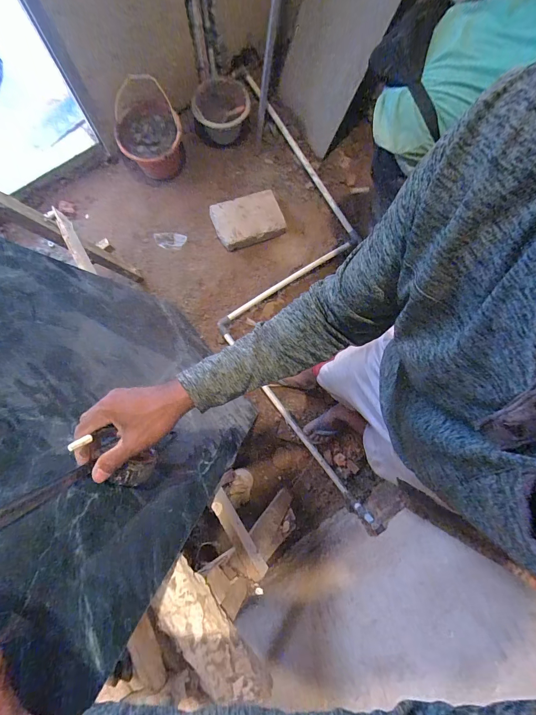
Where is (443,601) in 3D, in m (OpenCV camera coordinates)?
(0.343, 0.476, 0.652)

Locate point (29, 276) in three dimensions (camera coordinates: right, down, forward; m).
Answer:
(-0.429, -0.148, 0.555)

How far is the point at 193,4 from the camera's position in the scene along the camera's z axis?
1.099 m

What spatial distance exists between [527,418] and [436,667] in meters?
0.586

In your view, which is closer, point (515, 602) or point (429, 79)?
point (515, 602)

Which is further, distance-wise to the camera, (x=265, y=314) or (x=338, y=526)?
(x=265, y=314)

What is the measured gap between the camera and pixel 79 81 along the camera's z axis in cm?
123.1

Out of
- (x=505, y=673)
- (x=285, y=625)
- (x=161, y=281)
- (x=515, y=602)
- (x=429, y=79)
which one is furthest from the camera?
(x=161, y=281)

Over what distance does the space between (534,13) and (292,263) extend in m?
0.990

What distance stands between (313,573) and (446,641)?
52.9 cm

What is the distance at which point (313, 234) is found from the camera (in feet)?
4.992

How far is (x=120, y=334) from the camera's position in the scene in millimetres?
725

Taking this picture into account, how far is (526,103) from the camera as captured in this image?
193mm

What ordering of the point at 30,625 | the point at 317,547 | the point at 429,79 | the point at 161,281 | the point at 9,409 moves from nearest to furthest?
the point at 30,625, the point at 9,409, the point at 429,79, the point at 317,547, the point at 161,281

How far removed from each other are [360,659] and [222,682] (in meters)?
0.382

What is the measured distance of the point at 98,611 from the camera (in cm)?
28.9

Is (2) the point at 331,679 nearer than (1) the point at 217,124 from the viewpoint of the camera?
Yes

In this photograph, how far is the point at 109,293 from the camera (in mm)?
828

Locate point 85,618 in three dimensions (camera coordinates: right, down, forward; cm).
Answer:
(-15.8, 22.5, 27.6)

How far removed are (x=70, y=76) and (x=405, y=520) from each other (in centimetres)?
201.5

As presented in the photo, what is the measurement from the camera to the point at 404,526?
37.57 inches

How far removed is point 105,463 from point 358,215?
5.242 feet

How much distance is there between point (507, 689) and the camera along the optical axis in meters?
0.460
